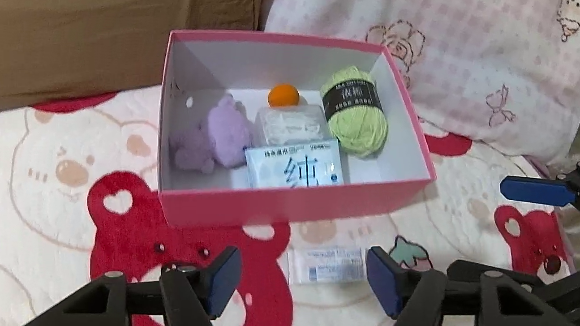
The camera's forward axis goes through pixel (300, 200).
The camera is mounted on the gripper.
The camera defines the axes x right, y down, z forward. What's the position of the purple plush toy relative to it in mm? -102, -37, 377
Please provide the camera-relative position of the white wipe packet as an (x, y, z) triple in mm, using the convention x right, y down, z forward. 31, 100, 363
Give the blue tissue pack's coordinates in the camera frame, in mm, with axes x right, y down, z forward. -7, -8, 393
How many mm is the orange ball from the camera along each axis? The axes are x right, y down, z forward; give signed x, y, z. -22, -102, 428
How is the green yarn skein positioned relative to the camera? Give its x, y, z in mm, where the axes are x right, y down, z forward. 68, -78, 406
